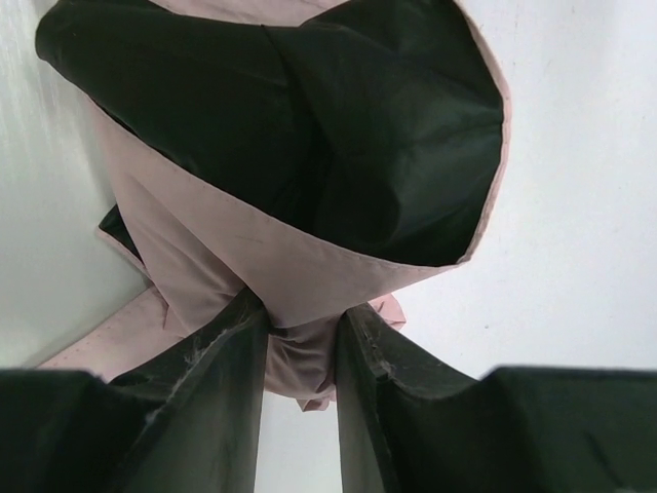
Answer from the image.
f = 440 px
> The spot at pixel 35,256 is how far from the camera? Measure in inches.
5.1 inches
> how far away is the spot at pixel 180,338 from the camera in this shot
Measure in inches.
6.2 inches
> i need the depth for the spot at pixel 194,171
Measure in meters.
0.099 meters
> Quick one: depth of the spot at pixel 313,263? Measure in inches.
4.0 inches
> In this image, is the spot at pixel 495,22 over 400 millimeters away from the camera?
No
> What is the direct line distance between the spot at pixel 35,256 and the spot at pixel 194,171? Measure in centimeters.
7.0 centimeters
